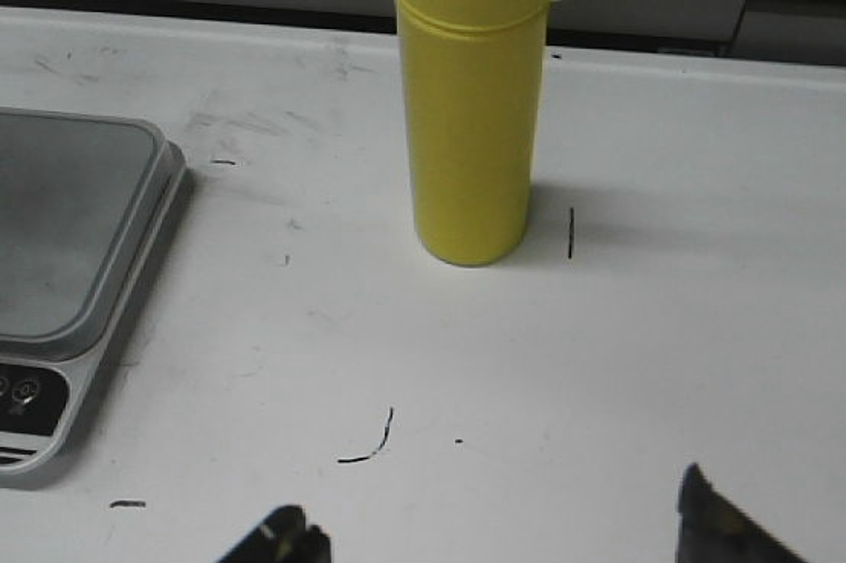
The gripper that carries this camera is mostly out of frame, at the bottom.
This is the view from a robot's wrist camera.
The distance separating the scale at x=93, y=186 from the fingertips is 352 mm.
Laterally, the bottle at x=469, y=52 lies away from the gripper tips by 10 mm to the left.
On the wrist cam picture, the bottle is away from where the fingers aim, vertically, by 75 mm up.
